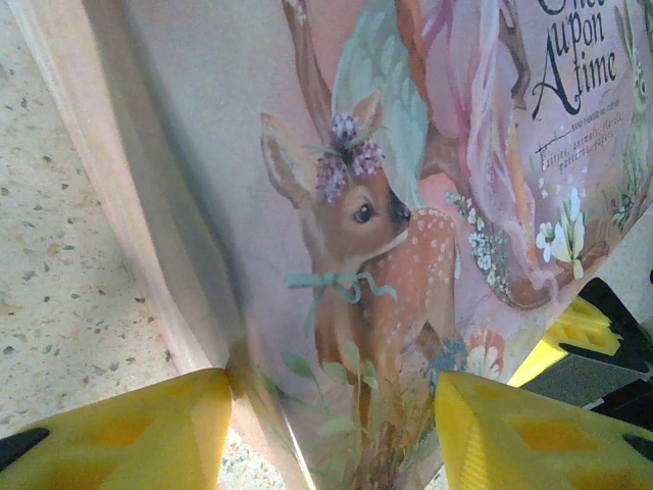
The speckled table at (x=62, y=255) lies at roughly 11.7 cm from the camera.
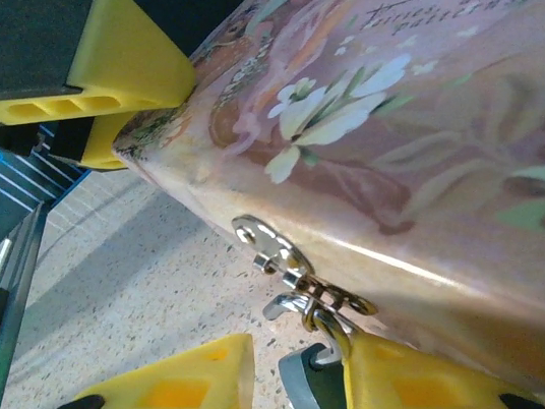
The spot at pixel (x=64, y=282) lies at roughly 34.9 cm from the camera.
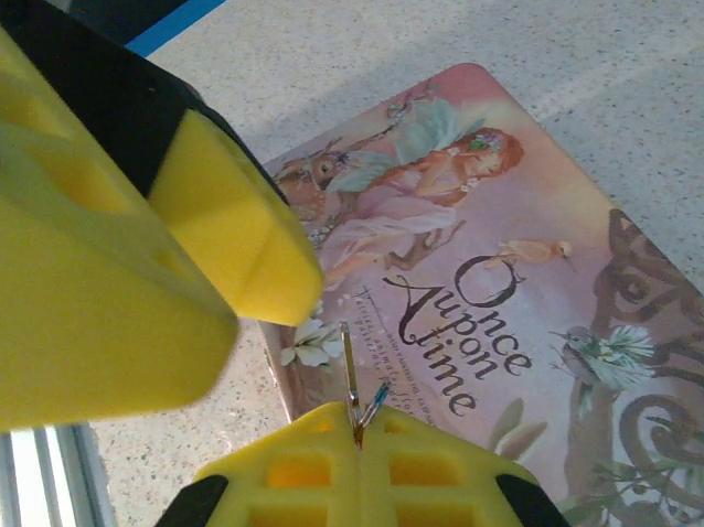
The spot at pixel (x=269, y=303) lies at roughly 11.5 cm from the camera.
